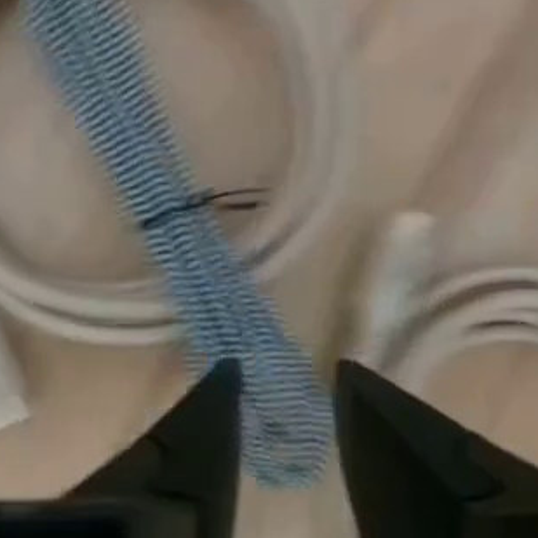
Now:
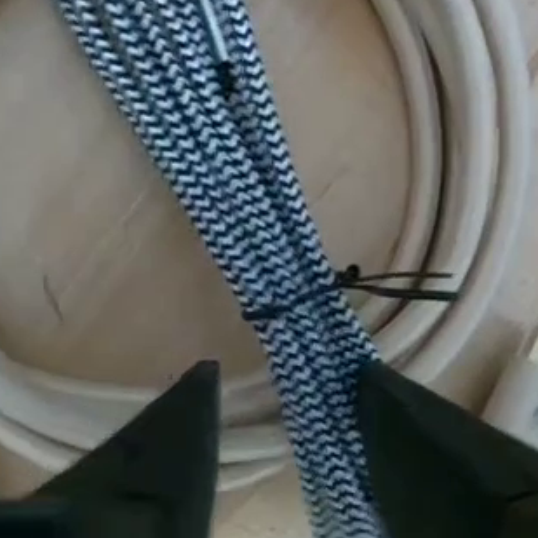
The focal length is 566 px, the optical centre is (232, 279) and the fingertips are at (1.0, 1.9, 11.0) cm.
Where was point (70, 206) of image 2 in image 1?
[48, 168]
